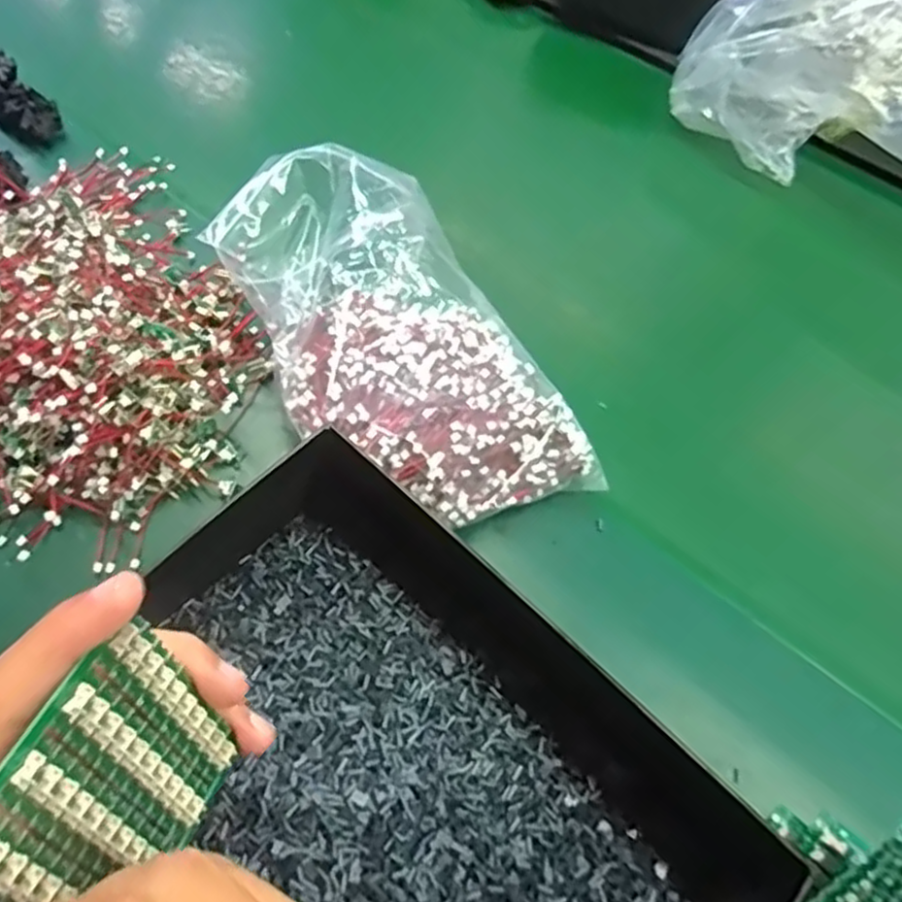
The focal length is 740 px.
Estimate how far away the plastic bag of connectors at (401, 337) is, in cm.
39.2
